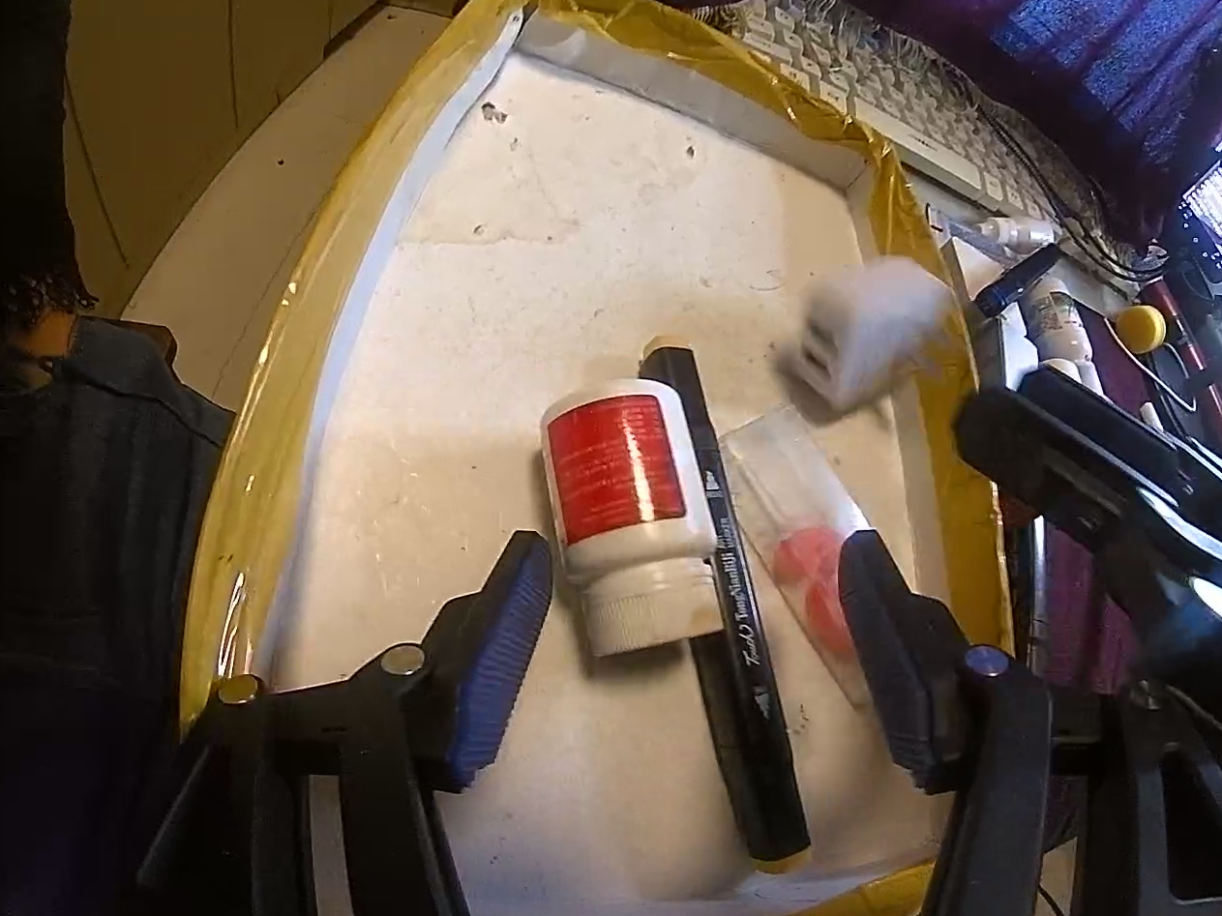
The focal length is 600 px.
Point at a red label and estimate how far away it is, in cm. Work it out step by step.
Pixel: (614, 473)
Edge pixels: (595, 401), (626, 525)
Apparent size = sqrt((626 - 595)**2 + (525 - 401)**2) = 128 px
Physical size ~ 2.7 cm
Depth = focal length * physical size / apparent size = 600 * 2.7 / 128 = 12.7 cm
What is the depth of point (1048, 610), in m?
0.19
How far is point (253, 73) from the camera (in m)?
0.81
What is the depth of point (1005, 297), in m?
0.24
